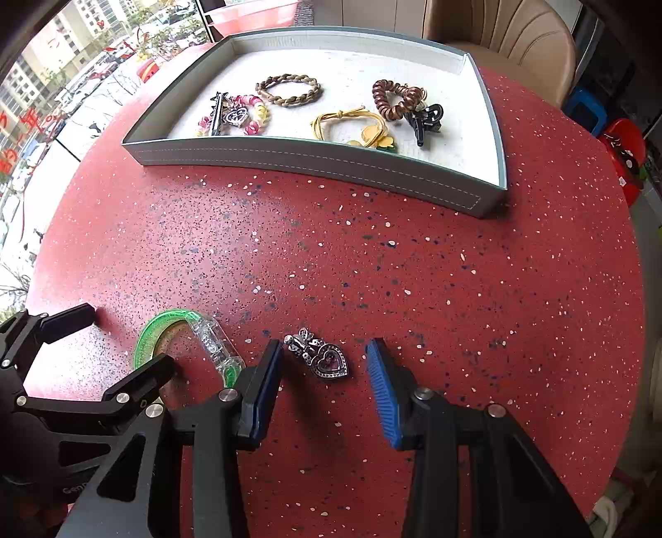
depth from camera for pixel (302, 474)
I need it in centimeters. roughly 11.1 cm
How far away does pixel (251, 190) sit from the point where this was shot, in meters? roughly 0.155 m
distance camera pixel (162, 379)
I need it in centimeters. roughly 11.2 cm
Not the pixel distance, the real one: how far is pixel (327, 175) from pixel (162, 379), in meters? roughly 0.155 m
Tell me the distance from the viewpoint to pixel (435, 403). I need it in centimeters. roughly 7.0 cm
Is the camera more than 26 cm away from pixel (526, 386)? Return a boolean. false
